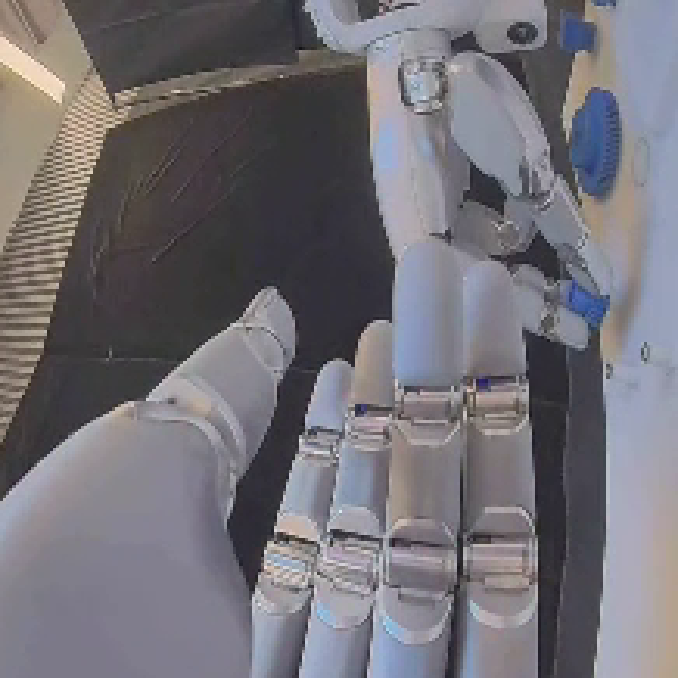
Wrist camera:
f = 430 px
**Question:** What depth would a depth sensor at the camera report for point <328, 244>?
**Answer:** approx. 925 mm

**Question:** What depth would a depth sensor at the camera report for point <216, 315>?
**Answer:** approx. 909 mm

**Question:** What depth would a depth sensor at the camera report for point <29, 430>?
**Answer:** approx. 902 mm

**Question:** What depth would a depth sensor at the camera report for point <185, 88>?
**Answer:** approx. 1317 mm

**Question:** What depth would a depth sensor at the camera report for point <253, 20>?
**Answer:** approx. 1138 mm

